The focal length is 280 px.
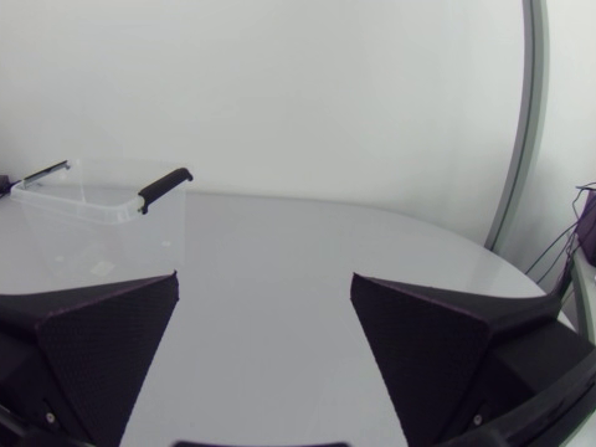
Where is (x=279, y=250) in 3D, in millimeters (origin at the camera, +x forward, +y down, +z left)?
(538, 51, 34)

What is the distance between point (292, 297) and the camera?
423mm

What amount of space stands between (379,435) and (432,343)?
0.871 feet

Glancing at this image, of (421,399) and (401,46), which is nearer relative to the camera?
(421,399)

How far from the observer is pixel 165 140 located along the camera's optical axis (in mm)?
691

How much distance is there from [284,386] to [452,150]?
751mm

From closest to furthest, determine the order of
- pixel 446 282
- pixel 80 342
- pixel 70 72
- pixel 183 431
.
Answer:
pixel 80 342 < pixel 183 431 < pixel 446 282 < pixel 70 72

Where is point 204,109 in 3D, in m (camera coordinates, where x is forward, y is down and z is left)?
(0.658, -0.294, 0.238)

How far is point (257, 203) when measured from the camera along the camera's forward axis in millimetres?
729

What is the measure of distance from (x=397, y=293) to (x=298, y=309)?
344 millimetres

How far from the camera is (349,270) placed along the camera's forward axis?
502 millimetres

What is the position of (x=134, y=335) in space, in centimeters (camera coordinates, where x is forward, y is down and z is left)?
(6.5, 3.3, 4.5)

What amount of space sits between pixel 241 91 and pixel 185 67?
6.46 inches

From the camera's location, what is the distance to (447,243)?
0.610 metres

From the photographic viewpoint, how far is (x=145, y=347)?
71 millimetres

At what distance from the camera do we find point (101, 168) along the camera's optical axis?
420 millimetres

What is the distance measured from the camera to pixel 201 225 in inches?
23.41

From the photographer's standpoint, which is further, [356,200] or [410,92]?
[356,200]

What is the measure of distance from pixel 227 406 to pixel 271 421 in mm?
49

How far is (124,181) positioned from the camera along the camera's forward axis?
0.424 m

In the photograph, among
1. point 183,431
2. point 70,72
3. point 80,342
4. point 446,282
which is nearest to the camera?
point 80,342

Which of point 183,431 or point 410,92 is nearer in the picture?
point 183,431

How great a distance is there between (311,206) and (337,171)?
0.390ft
